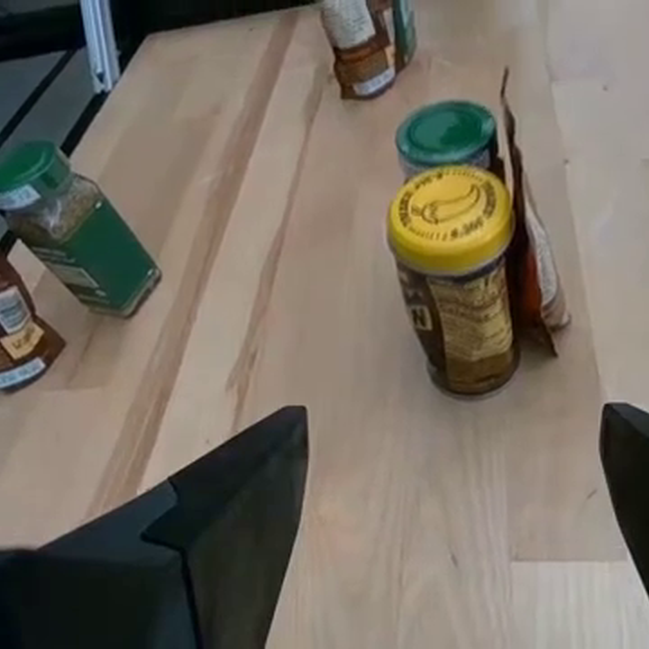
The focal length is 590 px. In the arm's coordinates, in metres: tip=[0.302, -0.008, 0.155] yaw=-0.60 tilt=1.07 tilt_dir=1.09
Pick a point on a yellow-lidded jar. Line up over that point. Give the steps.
Yellow-lidded jar: at (451, 210)
Spot straight below the gripper: (512, 628)
Gap right in the picture: about -0.001 m
Gap up in the picture: about 0.119 m
Picture right, in the arm's axes = (cos(yaw), sin(yaw)) = (cos(-0.60), sin(-0.60)) = (0.825, -0.565)
Picture up, in the arm's axes = (-sin(yaw), cos(yaw)) = (0.565, 0.825)
Move = gap right * picture right + gap up * picture up = -0.001 * (0.825, -0.565) + 0.119 * (0.565, 0.825) = (0.066, 0.099) m
Goal = tip + move = (0.302, -0.008) + (0.066, 0.099) = (0.368, 0.091) m
Length of the move = sqrt(0.066^2 + 0.099^2) = 0.119 m
Already lined up (within 0.02 m)? 0.119 >= 0.02, so no
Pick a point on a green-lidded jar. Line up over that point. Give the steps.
Green-lidded jar: at (65, 222)
Spot straight below the gripper: (512, 628)
Gap right in the picture: about -0.216 m
Gap up in the picture: about 0.194 m
Picture right, in the arm's axes = (cos(yaw), sin(yaw)) = (cos(-0.60), sin(-0.60)) = (0.825, -0.565)
Picture up, in the arm's axes = (-sin(yaw), cos(yaw)) = (0.565, 0.825)
Move = gap right * picture right + gap up * picture up = -0.216 * (0.825, -0.565) + 0.194 * (0.565, 0.825) = (-0.069, 0.282) m
Goal = tip + move = (0.302, -0.008) + (-0.069, 0.282) = (0.233, 0.274) m
Length of the move = sqrt((-0.069)^2 + 0.282^2) = 0.290 m
Already lined up (within 0.02 m)? 0.290 >= 0.02, so no
